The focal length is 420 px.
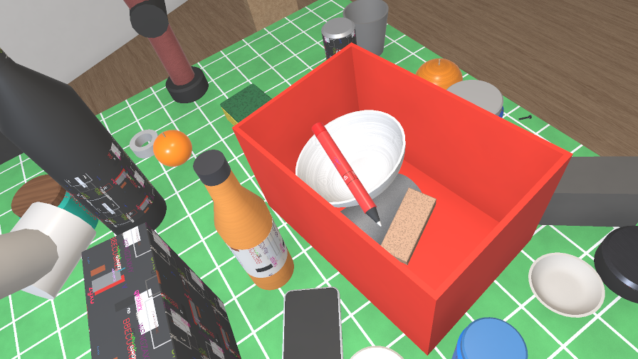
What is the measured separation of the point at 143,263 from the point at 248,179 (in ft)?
1.052

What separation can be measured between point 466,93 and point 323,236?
0.911 ft

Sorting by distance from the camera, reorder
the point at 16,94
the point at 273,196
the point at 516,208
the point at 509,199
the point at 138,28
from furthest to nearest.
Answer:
1. the point at 138,28
2. the point at 273,196
3. the point at 509,199
4. the point at 16,94
5. the point at 516,208

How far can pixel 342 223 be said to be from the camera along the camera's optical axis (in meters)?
0.395

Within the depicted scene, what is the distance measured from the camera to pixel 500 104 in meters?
0.542

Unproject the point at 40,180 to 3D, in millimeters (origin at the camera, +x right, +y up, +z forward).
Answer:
(-405, -2, 604)

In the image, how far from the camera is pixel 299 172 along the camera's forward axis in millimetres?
544

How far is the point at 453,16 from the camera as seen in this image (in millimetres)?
2225

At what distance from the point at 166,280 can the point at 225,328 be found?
0.155 m

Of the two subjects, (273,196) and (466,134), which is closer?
(466,134)

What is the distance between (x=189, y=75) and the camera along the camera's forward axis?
2.564ft

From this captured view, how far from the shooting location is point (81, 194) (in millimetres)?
534

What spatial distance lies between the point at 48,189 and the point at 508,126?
60.5cm

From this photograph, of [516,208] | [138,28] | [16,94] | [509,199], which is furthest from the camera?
[138,28]

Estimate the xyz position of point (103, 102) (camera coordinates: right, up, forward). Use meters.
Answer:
(-1.183, 0.424, 2.283)

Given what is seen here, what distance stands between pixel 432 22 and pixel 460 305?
208.8 centimetres

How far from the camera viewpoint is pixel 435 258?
0.531m

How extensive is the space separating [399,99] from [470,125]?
0.107m

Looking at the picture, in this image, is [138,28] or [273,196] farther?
[138,28]

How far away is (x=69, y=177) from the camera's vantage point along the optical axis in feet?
1.662

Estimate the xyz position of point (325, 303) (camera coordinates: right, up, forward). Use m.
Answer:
(0.008, -0.153, 0.514)

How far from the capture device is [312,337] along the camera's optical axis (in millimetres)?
492
